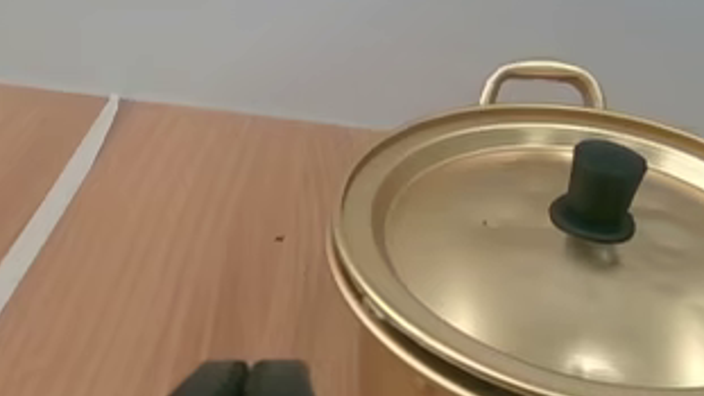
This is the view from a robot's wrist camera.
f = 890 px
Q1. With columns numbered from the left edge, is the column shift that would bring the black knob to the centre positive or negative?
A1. negative

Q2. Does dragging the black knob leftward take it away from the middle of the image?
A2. no

